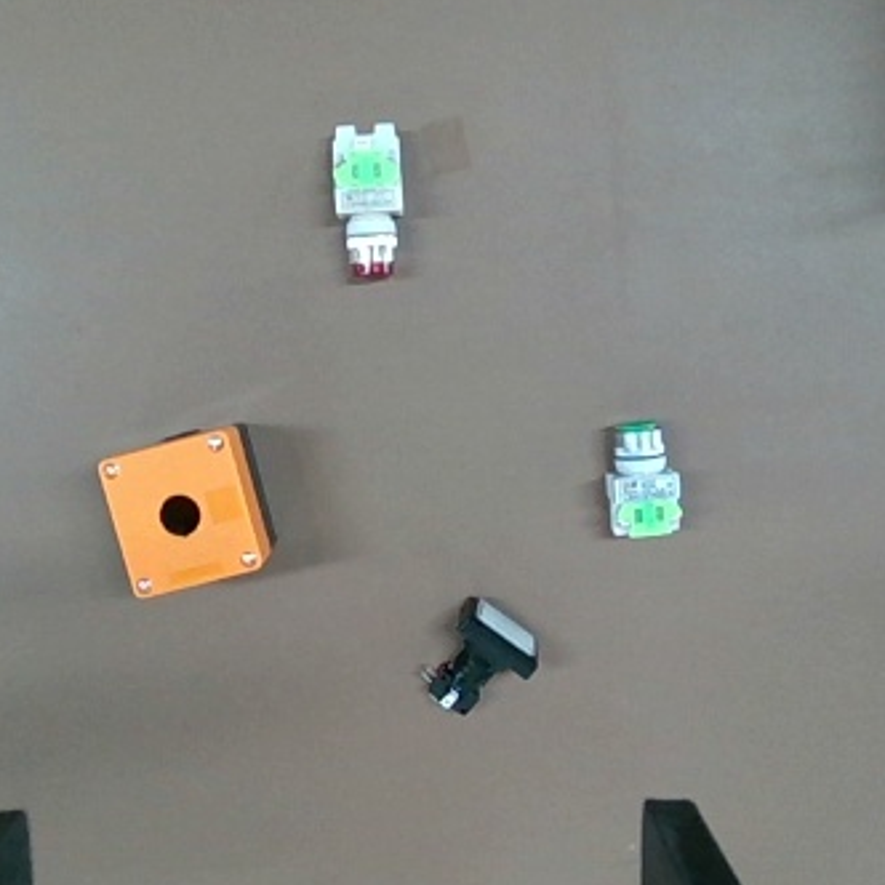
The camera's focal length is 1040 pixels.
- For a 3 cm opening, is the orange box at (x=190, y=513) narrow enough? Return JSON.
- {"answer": false}
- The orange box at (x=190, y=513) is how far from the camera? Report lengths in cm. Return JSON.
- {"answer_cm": 54.7}
